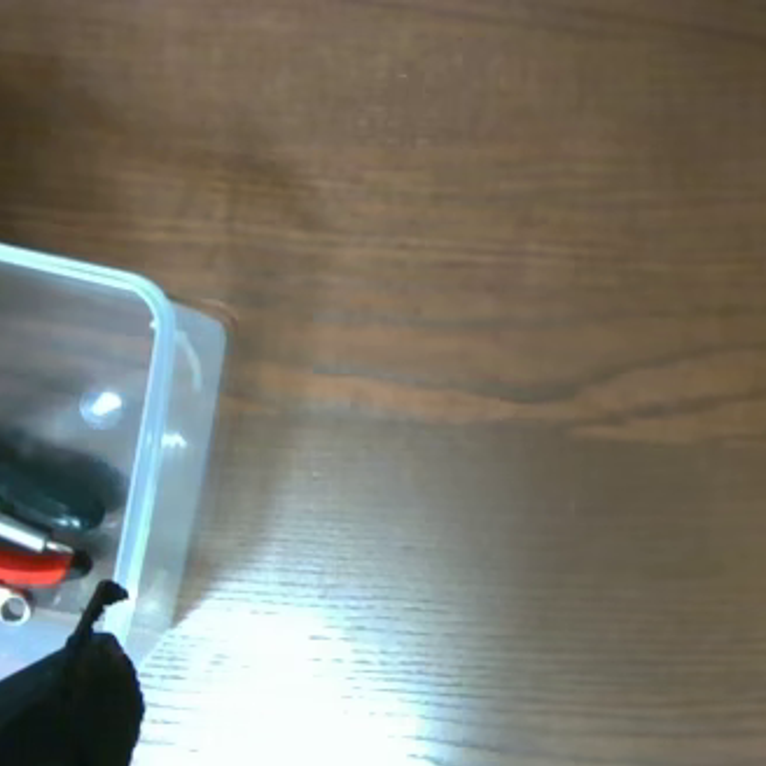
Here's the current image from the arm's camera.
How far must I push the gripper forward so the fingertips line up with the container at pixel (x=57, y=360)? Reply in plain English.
Ignoring sideways offset, the container is ahead of the fingertips along the approach axis by 27.0 centimeters.
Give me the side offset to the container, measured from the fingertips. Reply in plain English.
In the left-right direction, the container is displaced from the claw by 21.3 centimeters left.
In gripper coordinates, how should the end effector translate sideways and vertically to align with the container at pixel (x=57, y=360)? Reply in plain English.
In the gripper's own frame, pointing the fingers straight at the container at pixel (x=57, y=360) calls for a shift of 21.3 centimeters left and 5.6 centimeters down.
